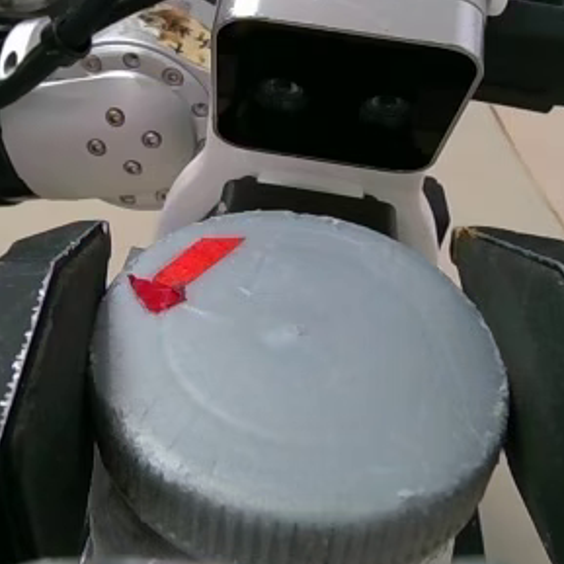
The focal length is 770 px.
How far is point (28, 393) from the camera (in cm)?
6.4
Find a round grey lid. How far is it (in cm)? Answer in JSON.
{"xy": [301, 414], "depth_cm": 7.6}
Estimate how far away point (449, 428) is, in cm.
7.6
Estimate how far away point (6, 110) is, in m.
0.23
